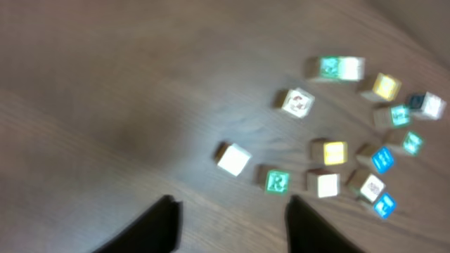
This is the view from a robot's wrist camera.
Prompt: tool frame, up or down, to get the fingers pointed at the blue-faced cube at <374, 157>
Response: down

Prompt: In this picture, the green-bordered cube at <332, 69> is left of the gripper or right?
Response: right

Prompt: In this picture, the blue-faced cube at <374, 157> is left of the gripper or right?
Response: right

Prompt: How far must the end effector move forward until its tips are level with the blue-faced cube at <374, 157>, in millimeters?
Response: roughly 206 millimeters

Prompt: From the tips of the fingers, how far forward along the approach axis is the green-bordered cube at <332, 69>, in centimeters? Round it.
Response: roughly 24 centimeters

